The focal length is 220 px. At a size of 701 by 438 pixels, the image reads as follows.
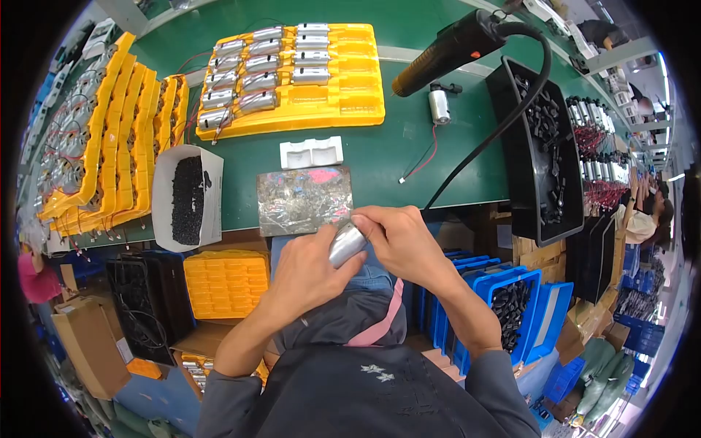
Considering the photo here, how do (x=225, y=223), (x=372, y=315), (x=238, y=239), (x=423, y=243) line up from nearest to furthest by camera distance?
(x=423, y=243), (x=225, y=223), (x=372, y=315), (x=238, y=239)

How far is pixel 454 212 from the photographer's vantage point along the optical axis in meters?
1.174

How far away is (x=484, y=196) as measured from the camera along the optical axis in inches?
15.90

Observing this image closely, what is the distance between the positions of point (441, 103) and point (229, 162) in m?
0.380

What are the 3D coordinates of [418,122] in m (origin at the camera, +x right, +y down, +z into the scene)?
(0.109, -0.174, 0.366)

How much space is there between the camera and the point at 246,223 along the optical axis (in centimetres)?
32.9

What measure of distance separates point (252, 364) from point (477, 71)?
712 mm

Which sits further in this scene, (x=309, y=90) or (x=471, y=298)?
(x=309, y=90)

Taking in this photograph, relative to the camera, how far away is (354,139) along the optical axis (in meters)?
0.353

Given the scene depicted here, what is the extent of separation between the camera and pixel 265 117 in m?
0.313

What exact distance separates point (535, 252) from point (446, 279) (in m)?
0.847

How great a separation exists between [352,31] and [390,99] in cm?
17.1

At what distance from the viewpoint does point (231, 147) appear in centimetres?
31.9

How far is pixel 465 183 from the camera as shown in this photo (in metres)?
0.396

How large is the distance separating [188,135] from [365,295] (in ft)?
1.536

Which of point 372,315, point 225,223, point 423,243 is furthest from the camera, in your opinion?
point 372,315

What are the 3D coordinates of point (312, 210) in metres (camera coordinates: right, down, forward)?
(-0.069, -0.013, 0.335)

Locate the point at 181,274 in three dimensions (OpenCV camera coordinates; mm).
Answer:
(-691, 219, 657)

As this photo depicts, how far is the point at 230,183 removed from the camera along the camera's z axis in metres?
0.323

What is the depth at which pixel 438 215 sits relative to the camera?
49.07 inches

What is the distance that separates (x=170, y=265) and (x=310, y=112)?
0.747 m

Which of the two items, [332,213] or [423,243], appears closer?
[423,243]
